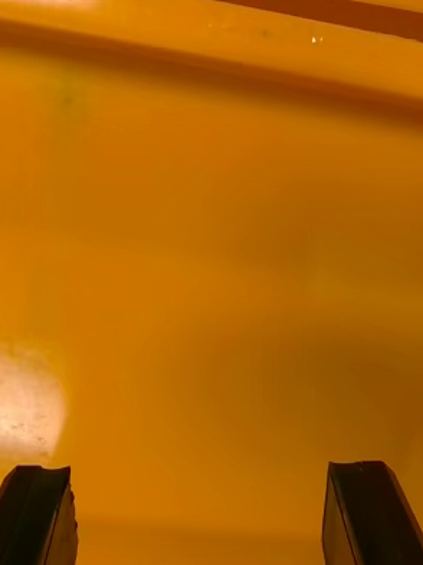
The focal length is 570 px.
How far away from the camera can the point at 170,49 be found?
161mm

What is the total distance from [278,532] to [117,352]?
0.14 m

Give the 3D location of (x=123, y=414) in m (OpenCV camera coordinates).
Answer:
(-0.042, 0.063, 0.279)

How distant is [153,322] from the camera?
0.26 metres

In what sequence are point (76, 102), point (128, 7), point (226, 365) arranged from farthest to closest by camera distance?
point (226, 365) → point (76, 102) → point (128, 7)

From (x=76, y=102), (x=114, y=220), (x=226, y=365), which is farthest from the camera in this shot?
(x=226, y=365)

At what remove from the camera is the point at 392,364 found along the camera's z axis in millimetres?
276

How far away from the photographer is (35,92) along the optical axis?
0.709 feet

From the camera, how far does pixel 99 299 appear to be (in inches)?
9.98

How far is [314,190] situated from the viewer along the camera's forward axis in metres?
0.24

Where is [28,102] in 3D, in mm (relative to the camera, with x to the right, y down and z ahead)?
(-73, -71, 217)

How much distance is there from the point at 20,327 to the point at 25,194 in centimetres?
6.2

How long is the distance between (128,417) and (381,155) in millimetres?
168

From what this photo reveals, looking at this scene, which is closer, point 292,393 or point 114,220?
point 114,220

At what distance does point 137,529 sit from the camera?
308 millimetres

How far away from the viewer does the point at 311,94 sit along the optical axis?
22.3cm

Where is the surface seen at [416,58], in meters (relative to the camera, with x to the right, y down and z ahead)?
(0.060, -0.066, 0.160)

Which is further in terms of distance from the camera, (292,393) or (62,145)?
(292,393)

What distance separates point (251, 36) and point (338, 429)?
0.20 metres

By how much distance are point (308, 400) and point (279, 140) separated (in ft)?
0.42

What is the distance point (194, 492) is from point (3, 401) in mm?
106

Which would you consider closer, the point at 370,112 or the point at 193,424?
the point at 370,112

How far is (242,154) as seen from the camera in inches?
9.10
